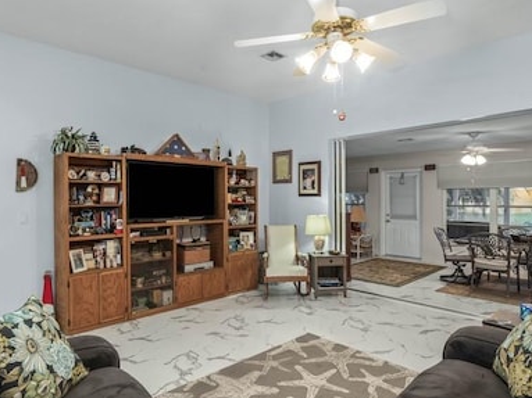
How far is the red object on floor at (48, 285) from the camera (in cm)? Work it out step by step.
Edge pixels: (47, 270), (47, 304)
Physical size ≈ 33.2 cm
Apparent size = 304 − 270 = 34 px
Focal length ≈ 370 px
Depth = focal length × physical size ÷ apparent size = 370 × 33.2 ÷ 34 = 361.3 cm
